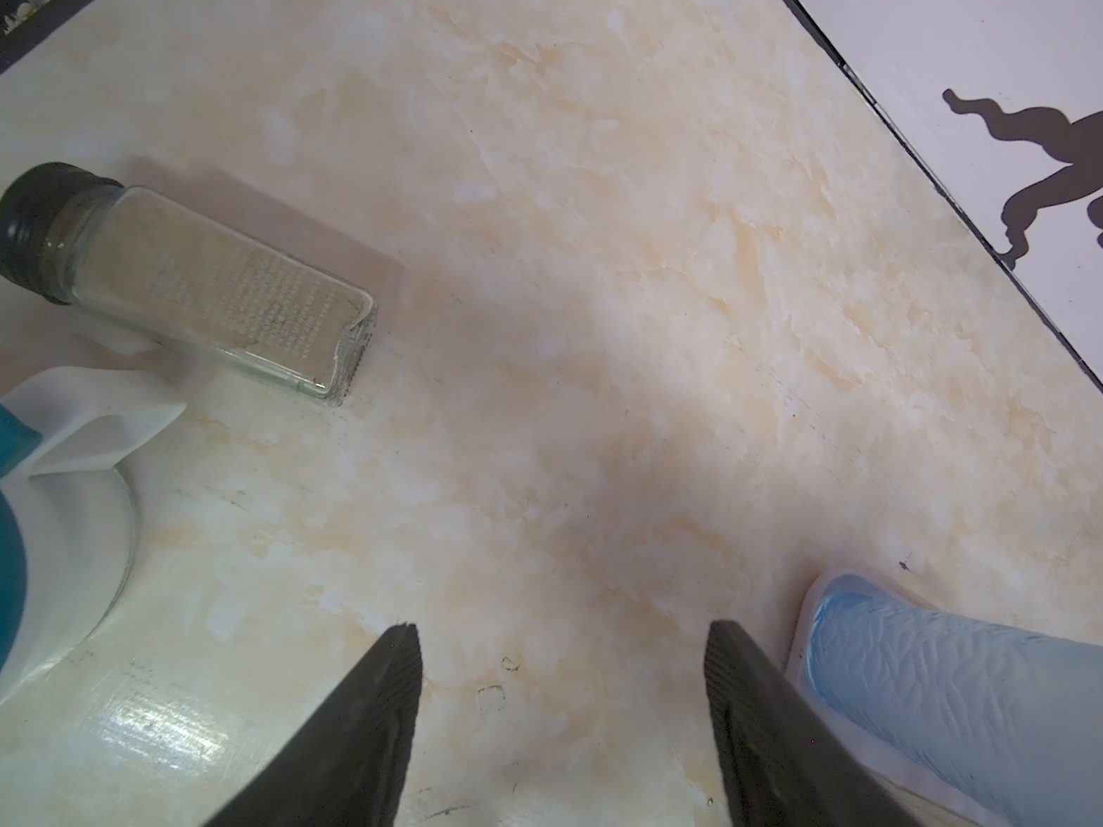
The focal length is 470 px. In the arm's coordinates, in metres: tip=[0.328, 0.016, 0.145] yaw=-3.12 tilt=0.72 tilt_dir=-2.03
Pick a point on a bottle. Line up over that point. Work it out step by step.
Bottle: pixel (98, 245)
Going straight down, the gripper lands at: (445, 550)
Error right in the picture ~ -0.117 m
Error up in the picture ~ 0.100 m
Picture right, in the arm's axes = (cos(yaw), sin(yaw)) = (cos(-3.12), sin(-3.12)) = (-1.000, -0.022)
Picture up, in the arm's axes = (-sin(yaw), cos(yaw)) = (0.022, -1.000)
Move = error right * picture right + error up * picture up = -0.117 * (-1.000, -0.022) + 0.100 * (0.022, -1.000) = (0.119, -0.097) m
New position = tip + move = (0.328, 0.016) + (0.119, -0.097) = (0.447, -0.081) m
Distance to move = sqrt(0.119**2 + (-0.097)**2) = 0.154 m
Lined up already (within 0.02 m)? 0.154 >= 0.02, so no
